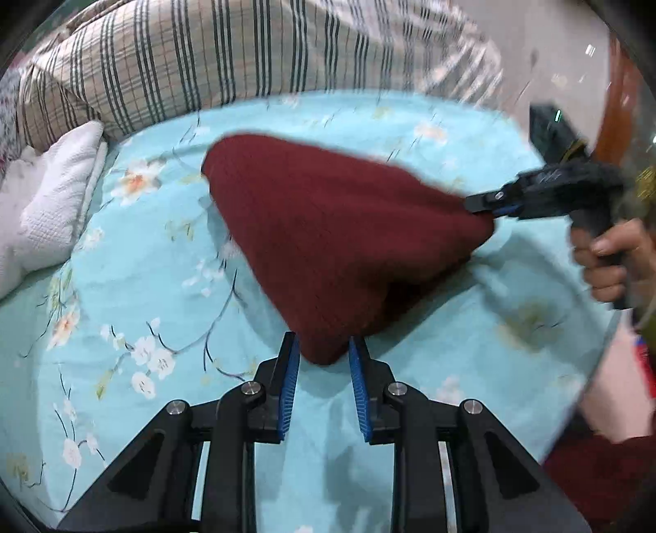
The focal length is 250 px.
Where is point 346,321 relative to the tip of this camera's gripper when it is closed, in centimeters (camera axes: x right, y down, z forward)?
(1.4, -0.7, 1.7)

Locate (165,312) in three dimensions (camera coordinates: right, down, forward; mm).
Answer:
(-133, 31, 182)

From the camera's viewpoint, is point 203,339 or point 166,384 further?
point 203,339

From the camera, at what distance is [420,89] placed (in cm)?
54.0

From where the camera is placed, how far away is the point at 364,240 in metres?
0.15

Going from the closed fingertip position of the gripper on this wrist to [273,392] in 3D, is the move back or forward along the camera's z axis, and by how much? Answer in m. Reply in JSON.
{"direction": "back", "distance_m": 0.050}

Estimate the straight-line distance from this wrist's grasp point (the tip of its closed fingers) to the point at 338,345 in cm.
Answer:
2.3

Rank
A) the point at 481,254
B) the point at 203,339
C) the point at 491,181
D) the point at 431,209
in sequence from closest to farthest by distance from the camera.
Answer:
the point at 203,339 → the point at 431,209 → the point at 481,254 → the point at 491,181

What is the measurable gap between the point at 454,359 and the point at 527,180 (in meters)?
0.16

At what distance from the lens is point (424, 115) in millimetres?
505

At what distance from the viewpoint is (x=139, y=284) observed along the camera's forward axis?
194 mm

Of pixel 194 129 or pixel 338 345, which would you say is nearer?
pixel 338 345

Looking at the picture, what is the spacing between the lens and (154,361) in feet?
0.50

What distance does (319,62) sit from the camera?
408 mm

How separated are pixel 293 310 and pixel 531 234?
1.151 ft

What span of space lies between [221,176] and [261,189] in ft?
0.20

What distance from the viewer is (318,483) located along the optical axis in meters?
0.11

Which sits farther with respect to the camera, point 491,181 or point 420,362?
point 491,181

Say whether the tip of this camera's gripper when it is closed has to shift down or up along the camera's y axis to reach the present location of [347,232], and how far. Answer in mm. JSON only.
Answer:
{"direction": "up", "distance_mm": 61}

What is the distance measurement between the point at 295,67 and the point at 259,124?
0.569 feet

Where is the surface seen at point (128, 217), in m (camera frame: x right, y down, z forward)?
(-0.250, -0.074, 0.249)

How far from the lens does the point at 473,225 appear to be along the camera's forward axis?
0.21 meters

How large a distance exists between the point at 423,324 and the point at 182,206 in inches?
11.53

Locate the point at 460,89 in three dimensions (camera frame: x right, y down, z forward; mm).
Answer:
(449, -605, 569)

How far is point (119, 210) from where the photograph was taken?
0.841 feet

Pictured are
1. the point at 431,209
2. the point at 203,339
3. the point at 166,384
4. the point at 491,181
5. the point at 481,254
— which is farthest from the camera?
the point at 491,181

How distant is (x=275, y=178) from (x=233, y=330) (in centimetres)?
12.3
